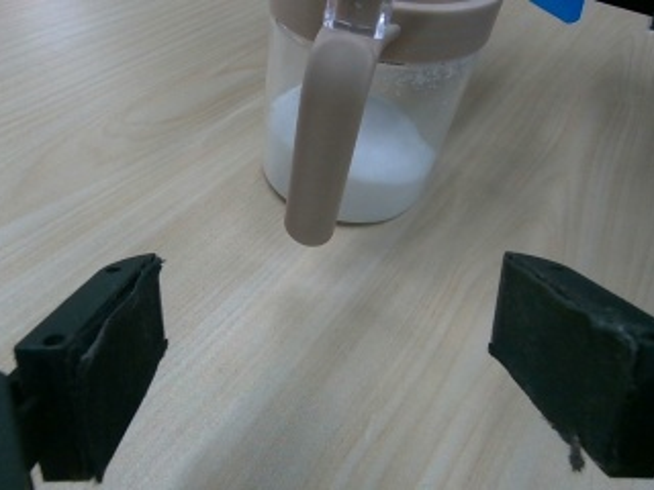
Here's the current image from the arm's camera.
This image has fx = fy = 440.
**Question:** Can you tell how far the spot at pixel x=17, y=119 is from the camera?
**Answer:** About 21.0 centimetres

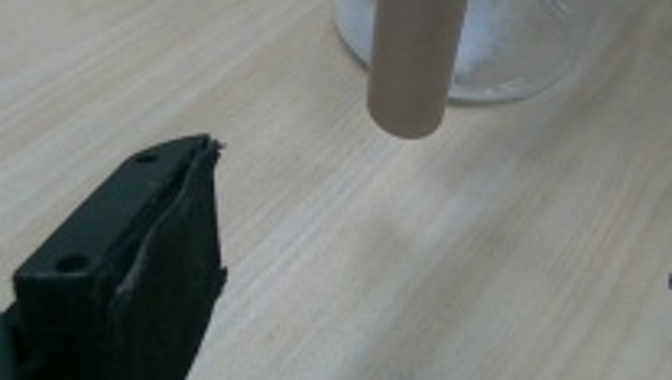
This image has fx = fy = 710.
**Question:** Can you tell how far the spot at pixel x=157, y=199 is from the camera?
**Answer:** About 8.4 centimetres

